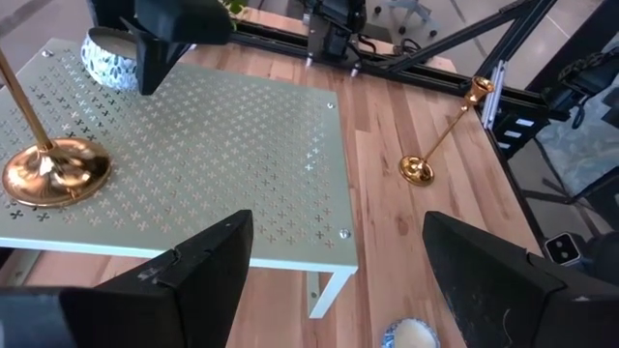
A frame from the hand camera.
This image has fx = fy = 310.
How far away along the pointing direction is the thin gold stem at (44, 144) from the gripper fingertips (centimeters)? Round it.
About 11 centimeters.
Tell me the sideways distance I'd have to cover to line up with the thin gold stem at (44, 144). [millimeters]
Left by 198 millimeters.
